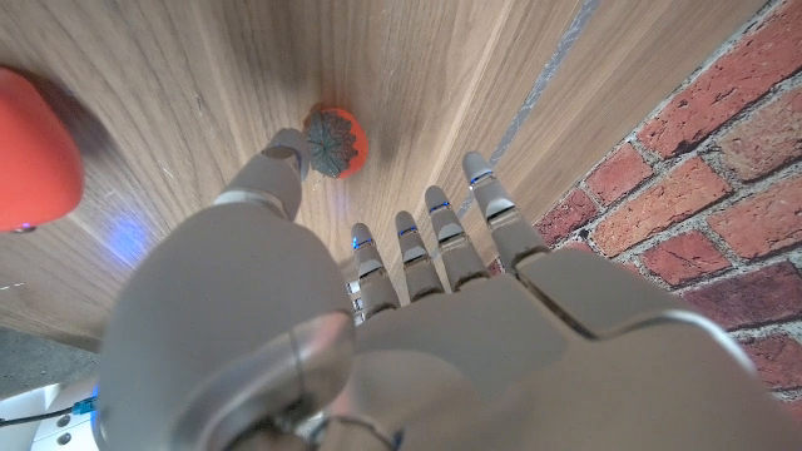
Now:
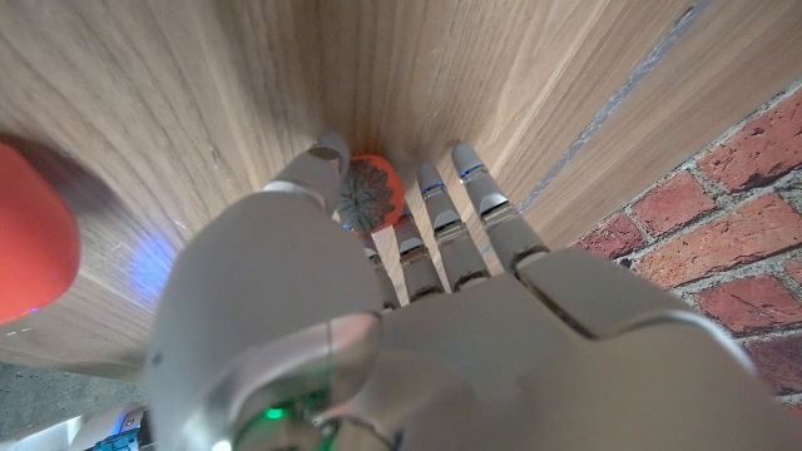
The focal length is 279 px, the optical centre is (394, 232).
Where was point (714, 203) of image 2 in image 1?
[652, 170]
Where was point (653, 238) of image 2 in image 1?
[604, 208]
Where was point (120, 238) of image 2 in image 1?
[114, 185]
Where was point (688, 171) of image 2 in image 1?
[630, 143]
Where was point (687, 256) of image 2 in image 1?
[632, 221]
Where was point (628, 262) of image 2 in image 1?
[585, 232]
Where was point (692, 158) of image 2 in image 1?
[633, 131]
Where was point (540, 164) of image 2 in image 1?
[494, 129]
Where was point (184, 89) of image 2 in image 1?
[173, 35]
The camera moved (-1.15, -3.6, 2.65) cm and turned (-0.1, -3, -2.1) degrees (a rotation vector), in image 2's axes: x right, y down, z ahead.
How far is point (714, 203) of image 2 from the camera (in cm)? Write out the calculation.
In image 1: (652, 170)
Lens distortion: small
Without the rotation = (652, 170) rotated by (0.1, 3, 2.1) degrees = (683, 176)
Shift in x = 683 - 714 = -31 px
Pixels from centre = 683 - 394 = 289 px
Depth = (focal length * move right - pixels from centre * move ahead) / shift = (279 * (-1.15) - 289 * 2.65) / (-31) = (-320.85 - 765.85) / (-31) = -1086.7 / (-31) = 35.1 cm
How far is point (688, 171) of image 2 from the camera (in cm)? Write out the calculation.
In image 1: (630, 143)
Lens distortion: small
Without the rotation = (630, 143) rotated by (0.1, 3, 2.1) degrees = (660, 148)
Shift in x = 660 - 688 = -28 px
Pixels from centre = 660 - 394 = 266 px
Depth = (focal length * move right - pixels from centre * move ahead) / shift = (279 * (-1.15) - 266 * 2.65) / (-28) = (-320.85 - 704.9) / (-28) = -1025.75 / (-28) = 36.6 cm
